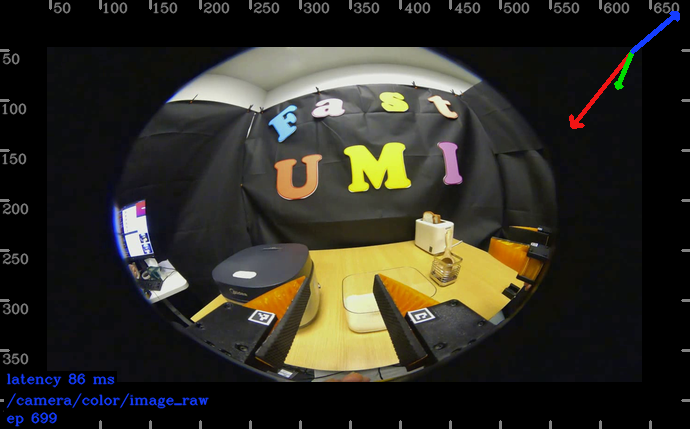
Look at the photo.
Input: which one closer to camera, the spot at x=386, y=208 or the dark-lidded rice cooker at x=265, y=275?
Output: The dark-lidded rice cooker at x=265, y=275.
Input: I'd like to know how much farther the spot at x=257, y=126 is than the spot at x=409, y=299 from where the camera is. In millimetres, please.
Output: 739 millimeters.
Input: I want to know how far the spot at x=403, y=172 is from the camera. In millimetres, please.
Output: 696 millimeters.
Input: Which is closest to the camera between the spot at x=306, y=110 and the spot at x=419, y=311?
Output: The spot at x=419, y=311.
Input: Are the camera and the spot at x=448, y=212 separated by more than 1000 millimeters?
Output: No.
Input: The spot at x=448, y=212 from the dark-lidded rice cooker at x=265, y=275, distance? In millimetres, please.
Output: 880 millimeters.
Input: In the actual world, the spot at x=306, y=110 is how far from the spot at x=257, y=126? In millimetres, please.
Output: 436 millimeters.
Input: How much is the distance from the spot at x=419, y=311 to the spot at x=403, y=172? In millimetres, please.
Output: 759 millimeters.
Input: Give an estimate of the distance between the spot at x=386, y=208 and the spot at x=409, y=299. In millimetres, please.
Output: 702 millimeters.
